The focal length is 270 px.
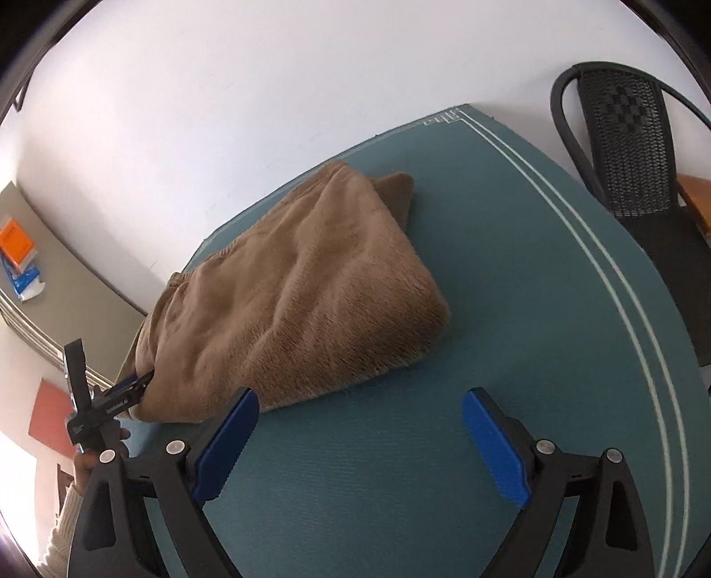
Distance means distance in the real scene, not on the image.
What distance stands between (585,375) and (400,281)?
4.18 inches

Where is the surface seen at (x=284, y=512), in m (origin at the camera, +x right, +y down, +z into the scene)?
(-0.043, 0.122, 0.124)

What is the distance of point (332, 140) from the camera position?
19.15 inches

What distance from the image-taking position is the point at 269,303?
0.630 feet

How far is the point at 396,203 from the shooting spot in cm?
23.2

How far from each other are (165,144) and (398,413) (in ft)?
2.371

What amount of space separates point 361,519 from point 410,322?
0.103m

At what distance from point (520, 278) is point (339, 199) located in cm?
15.6

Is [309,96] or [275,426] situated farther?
[309,96]

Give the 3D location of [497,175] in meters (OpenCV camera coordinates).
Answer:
(0.132, -0.122, 0.212)

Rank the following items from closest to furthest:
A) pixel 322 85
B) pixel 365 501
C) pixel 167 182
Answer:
pixel 365 501 → pixel 322 85 → pixel 167 182

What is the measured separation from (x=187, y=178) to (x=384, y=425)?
0.711m

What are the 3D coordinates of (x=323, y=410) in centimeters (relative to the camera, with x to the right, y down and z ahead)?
(-2.1, 6.4, 15.8)

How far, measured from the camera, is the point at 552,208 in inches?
6.25

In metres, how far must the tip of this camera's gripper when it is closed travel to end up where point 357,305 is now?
0.038

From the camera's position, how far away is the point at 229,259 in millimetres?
283

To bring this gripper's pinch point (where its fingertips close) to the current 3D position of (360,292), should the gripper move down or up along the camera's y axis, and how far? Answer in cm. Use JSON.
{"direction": "up", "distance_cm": 4.3}

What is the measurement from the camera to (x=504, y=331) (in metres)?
0.131

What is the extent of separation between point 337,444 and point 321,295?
0.284ft

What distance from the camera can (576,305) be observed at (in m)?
0.115

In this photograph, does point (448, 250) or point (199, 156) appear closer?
point (448, 250)

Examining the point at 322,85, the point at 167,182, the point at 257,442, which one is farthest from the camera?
the point at 167,182

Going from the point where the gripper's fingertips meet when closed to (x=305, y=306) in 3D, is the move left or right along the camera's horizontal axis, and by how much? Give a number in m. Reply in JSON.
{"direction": "left", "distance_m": 0.032}

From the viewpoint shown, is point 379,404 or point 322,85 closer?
point 379,404

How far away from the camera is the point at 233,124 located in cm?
44.3

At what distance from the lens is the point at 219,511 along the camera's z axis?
141 millimetres

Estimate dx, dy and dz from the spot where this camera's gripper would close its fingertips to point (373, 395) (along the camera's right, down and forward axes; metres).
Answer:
(0.008, 0.014, 0.019)
